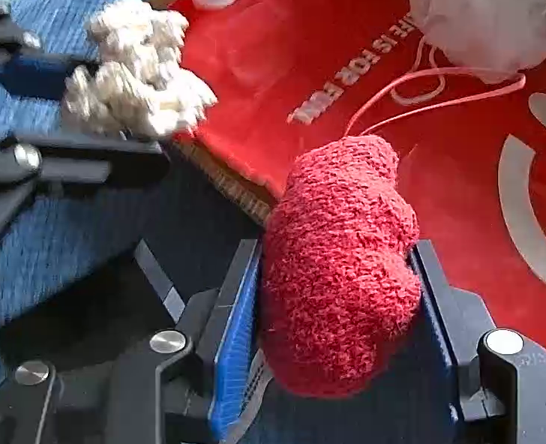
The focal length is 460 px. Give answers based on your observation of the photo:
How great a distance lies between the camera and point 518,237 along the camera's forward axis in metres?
0.230

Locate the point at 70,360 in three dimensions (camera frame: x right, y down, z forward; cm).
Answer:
(-7.0, 5.0, 14.5)

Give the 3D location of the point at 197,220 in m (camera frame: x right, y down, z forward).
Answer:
(-0.040, 0.000, 0.246)

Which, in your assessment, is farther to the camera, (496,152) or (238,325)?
(496,152)

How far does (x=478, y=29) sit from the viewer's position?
0.241 metres

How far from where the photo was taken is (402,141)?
0.852 ft

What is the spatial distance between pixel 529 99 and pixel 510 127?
3.5cm

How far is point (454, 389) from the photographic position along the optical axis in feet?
0.239

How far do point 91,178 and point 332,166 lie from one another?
0.070m

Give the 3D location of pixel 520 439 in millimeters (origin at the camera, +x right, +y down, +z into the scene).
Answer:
(34, 33, 55)

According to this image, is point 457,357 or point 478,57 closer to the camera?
point 457,357

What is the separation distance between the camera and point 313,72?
28.3 cm

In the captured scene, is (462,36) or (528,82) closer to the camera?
(462,36)

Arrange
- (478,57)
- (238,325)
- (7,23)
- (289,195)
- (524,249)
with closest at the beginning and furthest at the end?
(238,325), (289,195), (7,23), (524,249), (478,57)

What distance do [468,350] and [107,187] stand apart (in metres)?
0.112

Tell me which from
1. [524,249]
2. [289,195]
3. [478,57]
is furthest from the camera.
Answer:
[478,57]

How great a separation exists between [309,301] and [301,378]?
0.73 inches

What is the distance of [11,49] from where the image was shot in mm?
141

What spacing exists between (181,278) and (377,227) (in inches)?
5.68

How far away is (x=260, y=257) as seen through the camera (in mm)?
120

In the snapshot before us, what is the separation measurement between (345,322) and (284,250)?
0.024m

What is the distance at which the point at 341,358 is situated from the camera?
99 millimetres

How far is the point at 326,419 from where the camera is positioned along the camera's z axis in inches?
7.87
